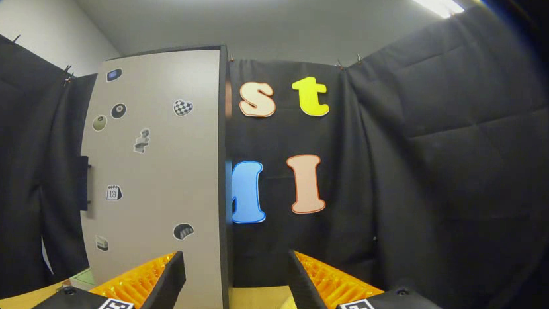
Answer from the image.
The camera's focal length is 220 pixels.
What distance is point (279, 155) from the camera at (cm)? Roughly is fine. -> The depth is 101 centimeters.
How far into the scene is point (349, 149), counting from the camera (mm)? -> It's roughly 1041 millimeters from the lens.
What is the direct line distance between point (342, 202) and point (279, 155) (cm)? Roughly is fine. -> About 40 centimeters, straight-line.
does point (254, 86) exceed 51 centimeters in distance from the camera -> yes
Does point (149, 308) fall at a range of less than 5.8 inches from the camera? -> yes
